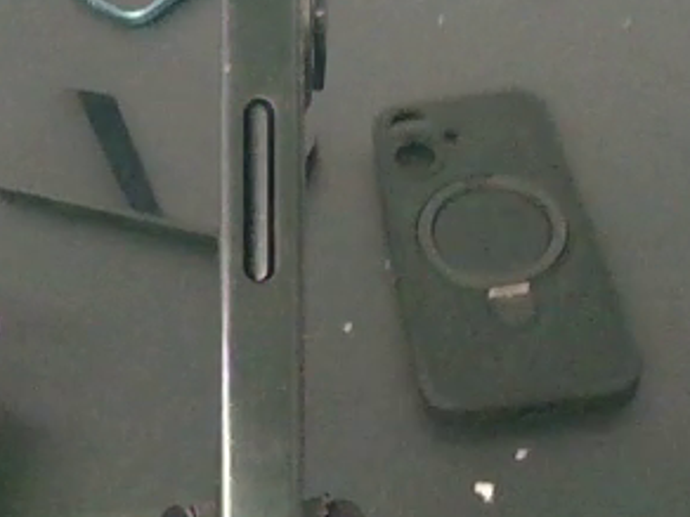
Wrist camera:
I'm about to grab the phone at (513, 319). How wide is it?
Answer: 7.5 centimetres
